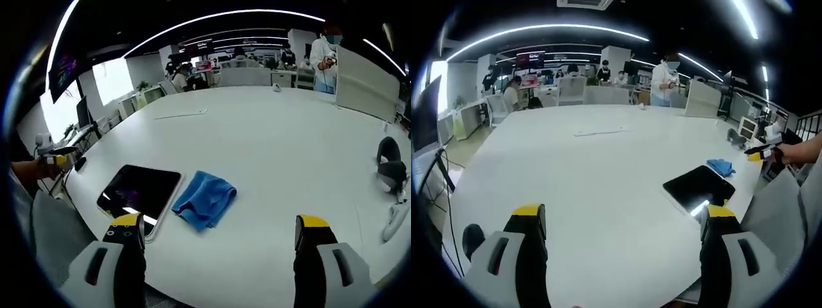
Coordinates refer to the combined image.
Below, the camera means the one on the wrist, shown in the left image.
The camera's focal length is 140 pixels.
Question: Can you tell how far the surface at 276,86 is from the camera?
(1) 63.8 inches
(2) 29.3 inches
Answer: (2) 29.3 inches

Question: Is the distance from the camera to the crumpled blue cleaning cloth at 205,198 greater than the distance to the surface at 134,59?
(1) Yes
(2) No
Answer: (2) No

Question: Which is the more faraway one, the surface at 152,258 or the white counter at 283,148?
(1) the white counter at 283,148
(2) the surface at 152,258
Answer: (1) the white counter at 283,148

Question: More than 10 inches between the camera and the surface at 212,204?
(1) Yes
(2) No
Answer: (2) No

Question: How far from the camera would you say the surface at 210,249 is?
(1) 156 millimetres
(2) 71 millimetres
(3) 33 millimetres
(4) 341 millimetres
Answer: (1) 156 millimetres

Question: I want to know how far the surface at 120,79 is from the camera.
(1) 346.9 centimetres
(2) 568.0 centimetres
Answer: (1) 346.9 centimetres

